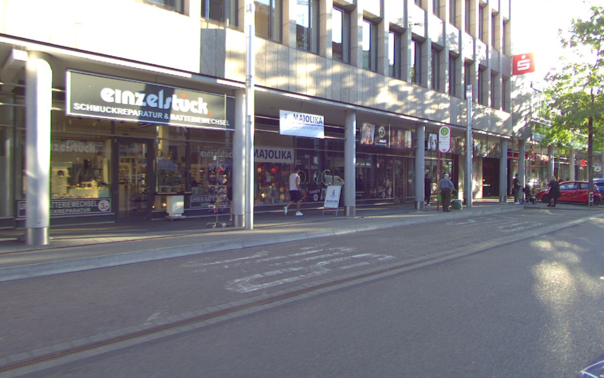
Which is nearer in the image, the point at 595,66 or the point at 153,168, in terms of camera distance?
the point at 153,168

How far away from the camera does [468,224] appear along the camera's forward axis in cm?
1335

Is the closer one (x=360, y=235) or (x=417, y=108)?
(x=360, y=235)

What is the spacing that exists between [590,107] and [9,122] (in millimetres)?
26875

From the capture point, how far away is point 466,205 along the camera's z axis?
19.3 m

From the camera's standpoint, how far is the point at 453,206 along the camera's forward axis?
1758cm

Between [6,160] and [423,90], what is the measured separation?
613 inches

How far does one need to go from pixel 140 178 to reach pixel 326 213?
7.09m

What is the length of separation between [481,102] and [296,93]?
13.8 m

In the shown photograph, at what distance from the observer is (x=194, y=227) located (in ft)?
35.6

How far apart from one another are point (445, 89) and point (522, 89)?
10.2m

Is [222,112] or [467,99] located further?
[467,99]

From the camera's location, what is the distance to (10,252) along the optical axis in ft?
22.9

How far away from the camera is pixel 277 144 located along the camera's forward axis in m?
16.4

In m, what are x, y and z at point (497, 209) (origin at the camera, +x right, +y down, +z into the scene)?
(8.84, 0.86, 18.60)

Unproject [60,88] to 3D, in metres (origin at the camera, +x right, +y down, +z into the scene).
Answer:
(-5.13, -2.05, 8.02)

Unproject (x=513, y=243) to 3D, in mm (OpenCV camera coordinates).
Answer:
(5031, 1249, 9848)

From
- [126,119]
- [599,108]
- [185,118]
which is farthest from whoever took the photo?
[599,108]

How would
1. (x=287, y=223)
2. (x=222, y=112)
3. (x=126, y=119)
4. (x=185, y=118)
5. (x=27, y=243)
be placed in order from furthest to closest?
1. (x=287, y=223)
2. (x=222, y=112)
3. (x=185, y=118)
4. (x=126, y=119)
5. (x=27, y=243)

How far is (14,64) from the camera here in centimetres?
750

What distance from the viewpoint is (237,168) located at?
36.7 feet

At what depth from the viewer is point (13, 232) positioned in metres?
9.20

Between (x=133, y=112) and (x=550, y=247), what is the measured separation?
32.8 feet
